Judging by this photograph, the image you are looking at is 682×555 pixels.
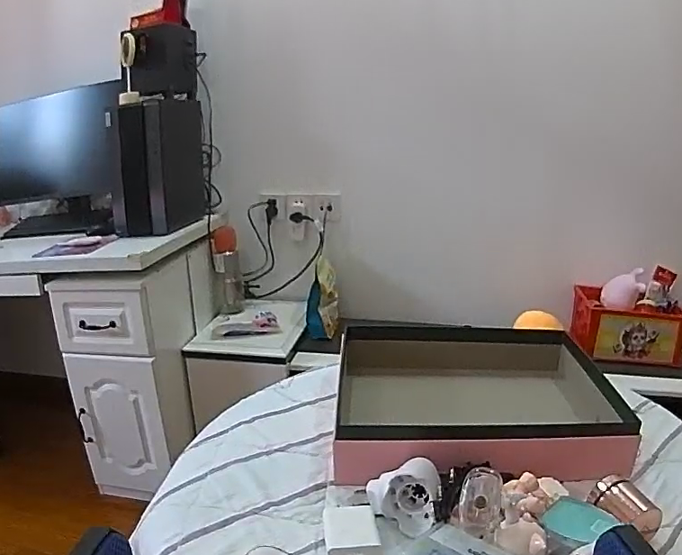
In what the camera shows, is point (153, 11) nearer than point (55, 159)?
Yes

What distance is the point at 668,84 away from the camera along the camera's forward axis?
1.40 metres

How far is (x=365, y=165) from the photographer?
1638 mm

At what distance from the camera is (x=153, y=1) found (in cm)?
135.1

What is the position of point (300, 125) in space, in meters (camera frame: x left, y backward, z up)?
(0.121, -1.637, 0.462)

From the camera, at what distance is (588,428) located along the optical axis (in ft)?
1.44

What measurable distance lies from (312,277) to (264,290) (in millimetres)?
167

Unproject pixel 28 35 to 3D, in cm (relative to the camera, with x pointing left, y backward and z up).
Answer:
(115.1, -169.7, 95.1)

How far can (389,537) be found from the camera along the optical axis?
38.7 cm

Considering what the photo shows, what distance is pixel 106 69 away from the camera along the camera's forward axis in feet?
5.53

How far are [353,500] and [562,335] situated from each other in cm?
36.9

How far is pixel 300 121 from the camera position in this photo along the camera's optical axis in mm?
1636

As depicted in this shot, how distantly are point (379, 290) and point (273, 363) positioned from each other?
18.12 inches

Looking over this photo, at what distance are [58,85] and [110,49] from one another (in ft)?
0.81

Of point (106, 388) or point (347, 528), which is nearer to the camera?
point (347, 528)

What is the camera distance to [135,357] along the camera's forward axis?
4.283ft

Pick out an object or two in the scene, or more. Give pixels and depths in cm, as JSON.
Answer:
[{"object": "empty pink tray", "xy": [483, 399], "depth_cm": 60.0}]

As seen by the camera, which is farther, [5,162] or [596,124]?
[5,162]
